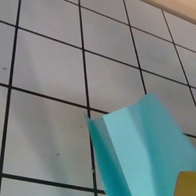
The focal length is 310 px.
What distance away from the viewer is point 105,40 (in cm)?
47.8

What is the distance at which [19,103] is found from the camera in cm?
32.7

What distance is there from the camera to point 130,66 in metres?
0.472

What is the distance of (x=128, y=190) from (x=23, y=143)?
0.114 metres

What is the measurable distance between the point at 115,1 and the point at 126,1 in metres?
0.031

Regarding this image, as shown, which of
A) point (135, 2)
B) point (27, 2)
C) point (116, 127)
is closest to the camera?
point (116, 127)

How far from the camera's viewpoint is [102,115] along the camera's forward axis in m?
0.385

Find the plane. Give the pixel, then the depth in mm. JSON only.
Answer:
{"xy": [146, 151], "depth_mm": 276}

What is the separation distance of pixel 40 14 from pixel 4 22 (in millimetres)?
67

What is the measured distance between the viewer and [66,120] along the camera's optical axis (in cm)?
35.0

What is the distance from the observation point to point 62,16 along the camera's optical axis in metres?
0.455

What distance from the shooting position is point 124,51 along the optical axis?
488mm

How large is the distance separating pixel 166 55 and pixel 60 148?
299mm

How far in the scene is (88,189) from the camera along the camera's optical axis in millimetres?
317

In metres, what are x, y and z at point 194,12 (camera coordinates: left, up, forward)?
(-0.212, 0.192, 0.703)

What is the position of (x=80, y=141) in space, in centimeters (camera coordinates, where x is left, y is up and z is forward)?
(2.0, -4.7, 34.4)

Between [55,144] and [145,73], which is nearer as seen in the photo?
[55,144]

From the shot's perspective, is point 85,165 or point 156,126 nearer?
point 156,126
